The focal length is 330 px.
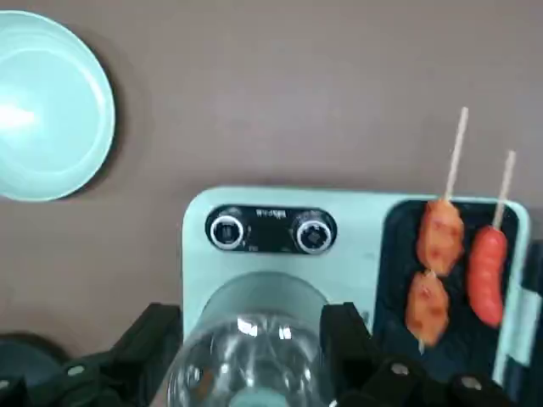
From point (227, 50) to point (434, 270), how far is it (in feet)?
1.049

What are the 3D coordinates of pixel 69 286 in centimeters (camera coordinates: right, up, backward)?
(-25.9, -10.1, -41.3)

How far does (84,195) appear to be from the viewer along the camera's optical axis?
0.393 metres

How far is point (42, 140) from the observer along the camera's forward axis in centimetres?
38.0

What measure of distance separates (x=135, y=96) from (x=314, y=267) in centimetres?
27.8

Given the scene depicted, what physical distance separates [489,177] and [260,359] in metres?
0.326

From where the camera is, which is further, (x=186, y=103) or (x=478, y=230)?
(x=186, y=103)

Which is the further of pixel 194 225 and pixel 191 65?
pixel 191 65

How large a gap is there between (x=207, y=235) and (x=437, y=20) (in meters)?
0.338

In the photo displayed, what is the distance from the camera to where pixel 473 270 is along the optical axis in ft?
1.084

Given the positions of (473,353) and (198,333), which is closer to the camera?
(198,333)

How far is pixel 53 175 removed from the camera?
38.5cm

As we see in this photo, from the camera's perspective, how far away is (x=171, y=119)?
37.6cm

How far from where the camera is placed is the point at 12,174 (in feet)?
1.252

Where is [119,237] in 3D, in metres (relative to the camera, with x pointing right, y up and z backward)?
(-0.190, -0.038, -0.401)

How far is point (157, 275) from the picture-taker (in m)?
0.408

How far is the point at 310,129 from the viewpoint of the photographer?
37.4cm

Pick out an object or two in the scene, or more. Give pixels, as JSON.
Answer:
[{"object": "glass-lidded steel pot", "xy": [246, 356]}]
